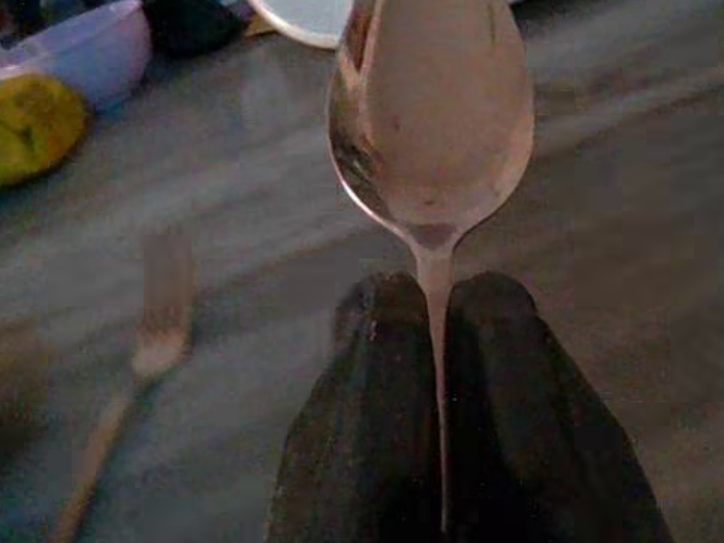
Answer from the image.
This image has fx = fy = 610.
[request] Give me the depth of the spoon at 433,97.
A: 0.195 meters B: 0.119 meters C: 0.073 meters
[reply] B: 0.119 meters
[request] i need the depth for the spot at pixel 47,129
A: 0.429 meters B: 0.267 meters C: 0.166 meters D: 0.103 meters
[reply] A: 0.429 meters
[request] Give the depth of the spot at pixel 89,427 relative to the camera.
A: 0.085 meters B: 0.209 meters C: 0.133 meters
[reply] B: 0.209 meters
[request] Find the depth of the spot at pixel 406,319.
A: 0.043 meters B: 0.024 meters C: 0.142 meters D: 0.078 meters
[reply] D: 0.078 meters
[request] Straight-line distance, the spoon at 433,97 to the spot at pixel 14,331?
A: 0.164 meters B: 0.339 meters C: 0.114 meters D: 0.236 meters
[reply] D: 0.236 meters
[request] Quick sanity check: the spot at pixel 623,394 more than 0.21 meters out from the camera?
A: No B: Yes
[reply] A: No
